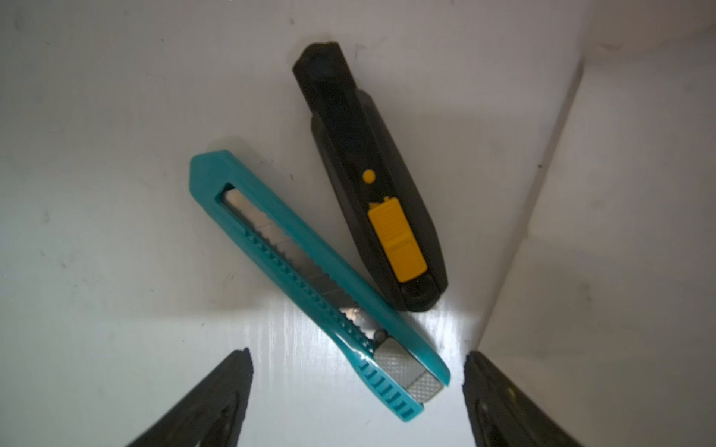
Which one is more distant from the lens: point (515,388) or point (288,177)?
Point (288,177)
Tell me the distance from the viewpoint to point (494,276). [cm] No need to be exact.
12 centimeters
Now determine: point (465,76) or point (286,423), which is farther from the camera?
Point (286,423)
